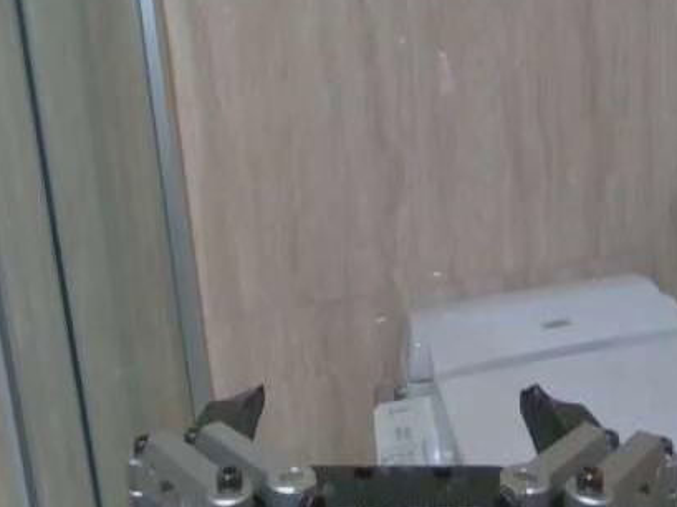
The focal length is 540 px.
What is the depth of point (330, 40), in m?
0.95
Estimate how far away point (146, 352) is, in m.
0.91
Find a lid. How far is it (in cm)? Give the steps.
Location: (464, 337)
Opposite edges: (406, 348), (673, 300)
Span in pixels = √((673 − 406)² + (348 − 300)²) = 271 px
Physical span ≈ 41.1 cm
Distance = focal length × physical span / span in pixels = 540 × 41.1 / 271 = 81.9 cm
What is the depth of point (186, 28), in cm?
94.5
